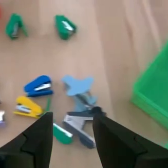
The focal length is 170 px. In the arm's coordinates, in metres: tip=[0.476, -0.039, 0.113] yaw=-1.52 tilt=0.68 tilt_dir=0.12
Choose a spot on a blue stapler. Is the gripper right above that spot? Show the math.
Blue stapler: pixel (38, 85)
Spot straight below the gripper: (72, 134)
Offset right in the picture ~ -0.046 m
Offset up in the picture ~ 0.064 m
Picture right, in the arm's axes = (cos(yaw), sin(yaw)) = (cos(-1.52), sin(-1.52)) = (0.051, -0.999)
Picture up, in the arm's axes = (-sin(yaw), cos(yaw)) = (0.999, 0.051)
Move = offset right * picture right + offset up * picture up = -0.046 * (0.051, -0.999) + 0.064 * (0.999, 0.051) = (0.062, 0.049) m
Goal = tip + move = (0.476, -0.039) + (0.062, 0.049) = (0.538, 0.010) m
Length of the move = sqrt(0.062**2 + 0.049**2) = 0.079 m
Lined up (within 0.02 m)? 0.079 >= 0.02, so no
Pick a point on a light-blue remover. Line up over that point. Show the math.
Light-blue remover: pixel (79, 85)
Spot straight below the gripper: (72, 134)
Offset right in the picture ~ 0.009 m
Offset up in the picture ~ 0.056 m
Picture right, in the arm's axes = (cos(yaw), sin(yaw)) = (cos(-1.52), sin(-1.52)) = (0.051, -0.999)
Picture up, in the arm's axes = (-sin(yaw), cos(yaw)) = (0.999, 0.051)
Move = offset right * picture right + offset up * picture up = 0.009 * (0.051, -0.999) + 0.056 * (0.999, 0.051) = (0.056, -0.006) m
Goal = tip + move = (0.476, -0.039) + (0.056, -0.006) = (0.532, -0.045) m
Length of the move = sqrt(0.056**2 + (-0.006)**2) = 0.056 m
Already lined up (within 0.02 m)? 0.056 >= 0.02, so no
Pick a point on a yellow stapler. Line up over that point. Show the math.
Yellow stapler: pixel (28, 109)
Spot straight below the gripper: (72, 134)
Offset right in the picture ~ -0.058 m
Offset up in the picture ~ 0.032 m
Picture right, in the arm's axes = (cos(yaw), sin(yaw)) = (cos(-1.52), sin(-1.52)) = (0.051, -0.999)
Picture up, in the arm's axes = (-sin(yaw), cos(yaw)) = (0.999, 0.051)
Move = offset right * picture right + offset up * picture up = -0.058 * (0.051, -0.999) + 0.032 * (0.999, 0.051) = (0.029, 0.060) m
Goal = tip + move = (0.476, -0.039) + (0.029, 0.060) = (0.505, 0.021) m
Length of the move = sqrt(0.029**2 + 0.060**2) = 0.067 m
Already lined up (within 0.02 m)? 0.067 >= 0.02, so no
